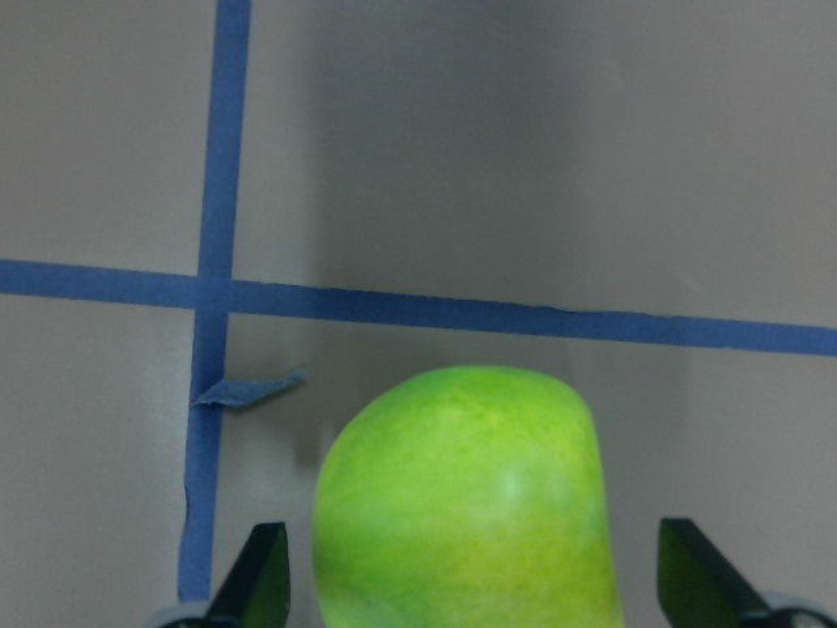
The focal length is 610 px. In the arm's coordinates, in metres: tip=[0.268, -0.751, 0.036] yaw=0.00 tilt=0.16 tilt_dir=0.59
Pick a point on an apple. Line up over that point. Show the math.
Apple: pixel (466, 504)
Spot straight below the gripper: (469, 534)
Offset right in the picture ≈ -0.007 m
Offset up in the picture ≈ 0.021 m
Picture right, in the arm's axes = (cos(yaw), sin(yaw)) = (cos(0.00), sin(0.00)) = (1.000, 0.000)
Picture up, in the arm's axes = (-sin(yaw), cos(yaw)) = (0.000, 1.000)
Move = offset right × picture right + offset up × picture up = -0.007 × (1.000, 0.000) + 0.021 × (0.000, 1.000) = (-0.007, 0.021) m
Target = tip + move = (0.268, -0.751) + (-0.007, 0.021) = (0.261, -0.730) m
Distance to move = √((-0.007)² + 0.021²) = 0.022 m
Already lined up (within 0.02 m)? 0.022 ≥ 0.02, so no
